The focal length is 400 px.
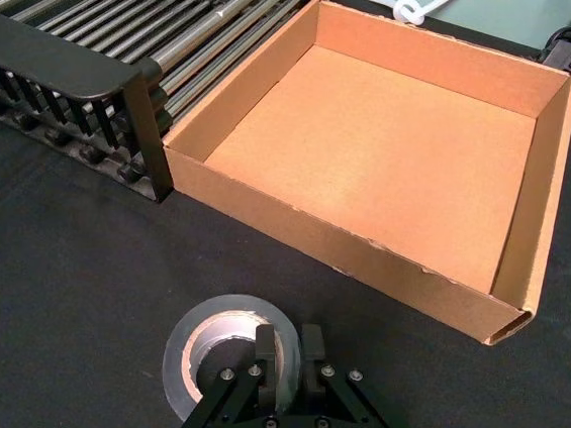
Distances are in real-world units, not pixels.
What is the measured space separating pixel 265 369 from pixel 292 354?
2.5 centimetres

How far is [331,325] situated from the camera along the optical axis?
20.2 cm

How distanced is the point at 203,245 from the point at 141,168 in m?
0.058

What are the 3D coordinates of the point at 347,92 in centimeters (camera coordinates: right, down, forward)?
(4.8, -9.6, 31.4)

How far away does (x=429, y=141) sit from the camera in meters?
0.284

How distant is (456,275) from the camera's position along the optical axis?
22.2 cm

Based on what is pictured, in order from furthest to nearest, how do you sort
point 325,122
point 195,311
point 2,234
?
point 325,122 → point 2,234 → point 195,311

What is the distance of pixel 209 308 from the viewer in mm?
188

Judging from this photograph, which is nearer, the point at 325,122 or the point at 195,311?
the point at 195,311

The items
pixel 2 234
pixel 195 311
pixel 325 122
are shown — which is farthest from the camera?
pixel 325 122

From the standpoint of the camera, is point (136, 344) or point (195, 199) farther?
point (195, 199)

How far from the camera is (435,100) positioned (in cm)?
31.2

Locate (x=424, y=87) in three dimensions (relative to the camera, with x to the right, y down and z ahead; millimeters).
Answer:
(112, -102, 322)

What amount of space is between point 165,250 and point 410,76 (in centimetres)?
24.2

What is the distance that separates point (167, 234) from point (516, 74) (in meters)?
0.268

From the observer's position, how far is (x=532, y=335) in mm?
203

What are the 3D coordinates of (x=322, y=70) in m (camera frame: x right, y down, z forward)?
(0.031, -0.120, 0.331)

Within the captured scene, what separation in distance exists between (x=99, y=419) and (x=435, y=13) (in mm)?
427

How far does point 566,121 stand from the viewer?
0.244 meters

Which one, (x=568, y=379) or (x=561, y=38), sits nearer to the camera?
(x=568, y=379)

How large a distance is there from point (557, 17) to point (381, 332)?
1.057ft

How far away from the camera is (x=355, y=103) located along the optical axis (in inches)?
12.05

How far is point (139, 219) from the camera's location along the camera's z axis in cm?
23.6
